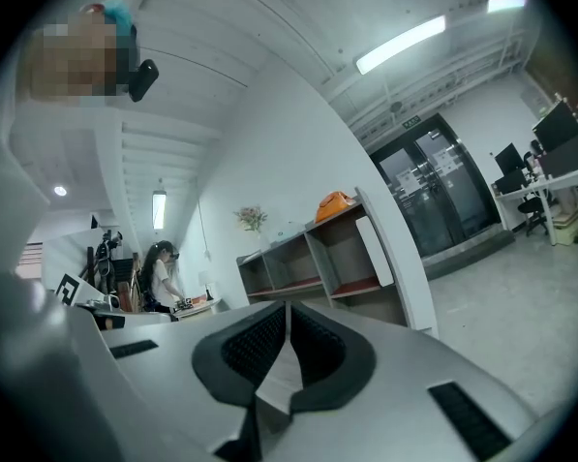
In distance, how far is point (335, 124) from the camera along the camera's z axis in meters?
0.599

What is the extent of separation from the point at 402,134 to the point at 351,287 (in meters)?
3.442

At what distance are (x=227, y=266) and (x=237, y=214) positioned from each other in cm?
79.7

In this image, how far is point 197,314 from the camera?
1063mm

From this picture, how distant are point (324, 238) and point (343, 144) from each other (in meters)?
0.448

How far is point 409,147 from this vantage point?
2.215 m

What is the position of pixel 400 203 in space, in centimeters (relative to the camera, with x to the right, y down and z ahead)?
(221.0, -53.8, 246.3)

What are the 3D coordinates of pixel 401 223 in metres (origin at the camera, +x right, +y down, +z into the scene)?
(0.418, -0.029, 0.465)

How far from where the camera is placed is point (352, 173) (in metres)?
0.572

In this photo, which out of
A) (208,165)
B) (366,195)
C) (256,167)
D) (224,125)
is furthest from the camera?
(208,165)

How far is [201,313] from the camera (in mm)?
1107

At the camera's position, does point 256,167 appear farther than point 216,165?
No

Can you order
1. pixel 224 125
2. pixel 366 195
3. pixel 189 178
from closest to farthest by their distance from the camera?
pixel 366 195 < pixel 224 125 < pixel 189 178

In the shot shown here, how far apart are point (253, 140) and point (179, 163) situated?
1511 mm

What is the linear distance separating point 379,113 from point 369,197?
231.8 cm

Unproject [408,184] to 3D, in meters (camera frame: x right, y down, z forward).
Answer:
(2.346, -0.916, 2.335)

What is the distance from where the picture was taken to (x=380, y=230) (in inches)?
17.19

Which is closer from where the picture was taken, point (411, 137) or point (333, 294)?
point (333, 294)

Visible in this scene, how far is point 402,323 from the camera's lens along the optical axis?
0.434 metres

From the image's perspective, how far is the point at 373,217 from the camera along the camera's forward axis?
1.415ft

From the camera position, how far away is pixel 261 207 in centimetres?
97.0

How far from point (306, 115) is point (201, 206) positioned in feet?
5.809

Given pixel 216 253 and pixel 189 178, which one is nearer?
pixel 216 253
